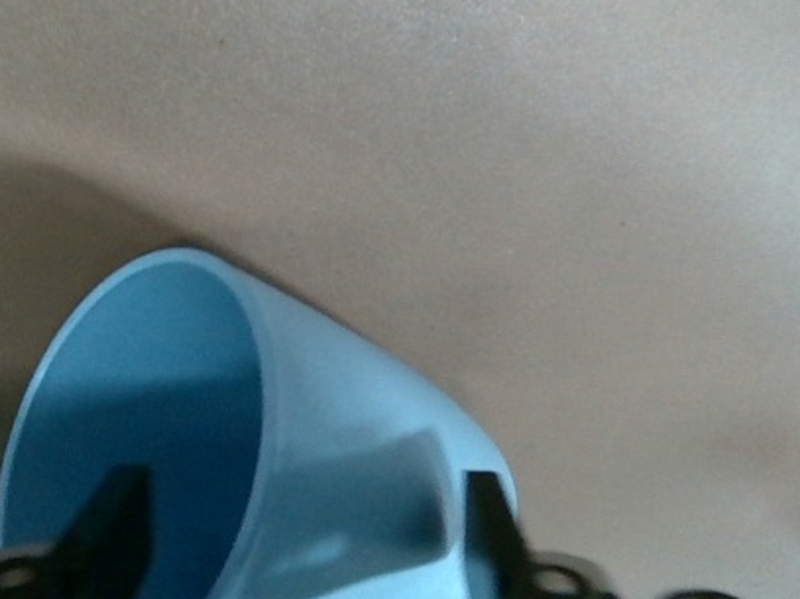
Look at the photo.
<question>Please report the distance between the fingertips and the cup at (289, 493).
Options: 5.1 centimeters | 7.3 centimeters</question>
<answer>5.1 centimeters</answer>
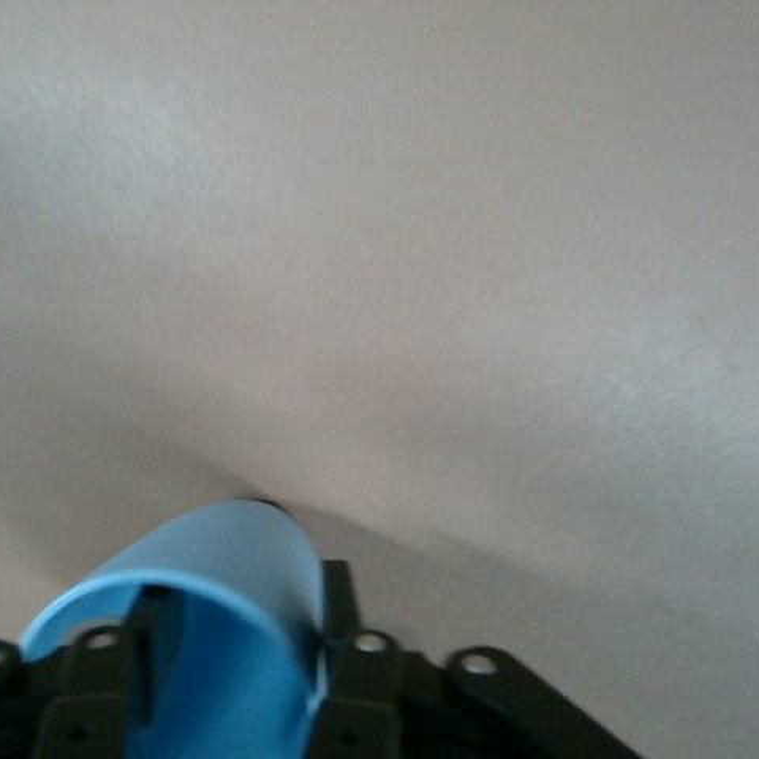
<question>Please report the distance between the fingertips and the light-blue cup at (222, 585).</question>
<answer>3.0 centimeters</answer>
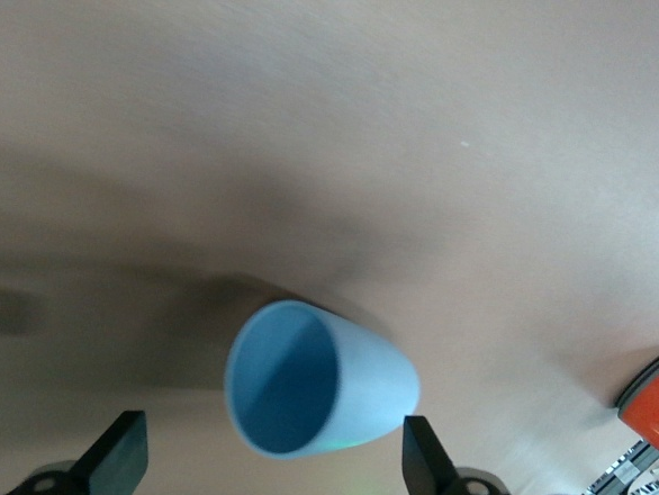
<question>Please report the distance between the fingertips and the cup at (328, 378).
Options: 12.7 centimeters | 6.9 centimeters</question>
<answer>12.7 centimeters</answer>
